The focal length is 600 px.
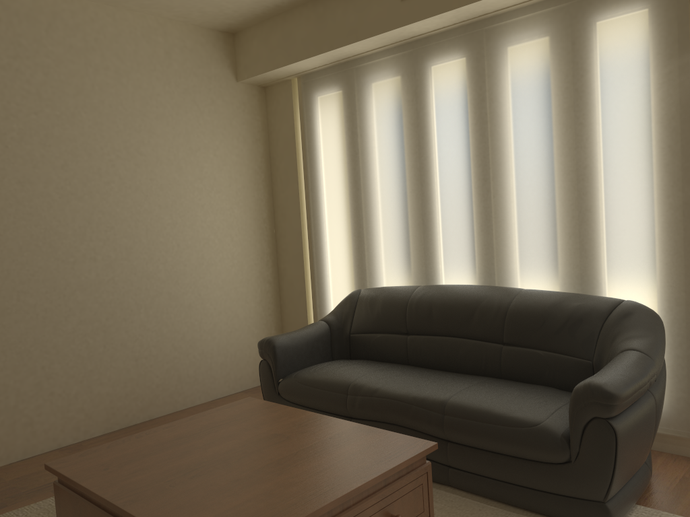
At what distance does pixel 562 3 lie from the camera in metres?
3.42

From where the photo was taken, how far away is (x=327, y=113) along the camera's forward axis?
474cm

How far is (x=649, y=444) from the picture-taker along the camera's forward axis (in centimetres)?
278

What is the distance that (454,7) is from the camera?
3.58 meters

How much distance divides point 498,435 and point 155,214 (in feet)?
9.73

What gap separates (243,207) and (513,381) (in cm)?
277

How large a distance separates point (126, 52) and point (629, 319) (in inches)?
147

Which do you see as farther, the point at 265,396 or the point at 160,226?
the point at 160,226

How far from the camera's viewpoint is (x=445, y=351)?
11.9 feet

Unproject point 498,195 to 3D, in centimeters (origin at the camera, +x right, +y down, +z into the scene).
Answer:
(98, -40, 380)

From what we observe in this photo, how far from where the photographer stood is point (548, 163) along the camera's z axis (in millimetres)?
3564

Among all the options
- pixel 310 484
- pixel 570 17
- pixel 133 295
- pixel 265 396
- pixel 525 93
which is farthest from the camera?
pixel 133 295

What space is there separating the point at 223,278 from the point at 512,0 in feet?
9.71

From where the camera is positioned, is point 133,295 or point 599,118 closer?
point 599,118

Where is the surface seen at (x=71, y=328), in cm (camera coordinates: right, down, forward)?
(-184, 47, 401)

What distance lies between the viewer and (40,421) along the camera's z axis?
3.87 metres

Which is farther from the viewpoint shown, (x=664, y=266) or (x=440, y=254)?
(x=440, y=254)

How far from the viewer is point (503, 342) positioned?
3403 mm

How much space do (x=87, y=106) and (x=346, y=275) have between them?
88.2 inches

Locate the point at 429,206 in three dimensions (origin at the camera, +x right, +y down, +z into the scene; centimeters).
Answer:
(59, -36, 417)

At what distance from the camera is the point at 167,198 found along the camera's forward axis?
4.55m

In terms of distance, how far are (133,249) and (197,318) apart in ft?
2.53

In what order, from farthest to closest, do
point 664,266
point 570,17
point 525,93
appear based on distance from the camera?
1. point 525,93
2. point 570,17
3. point 664,266
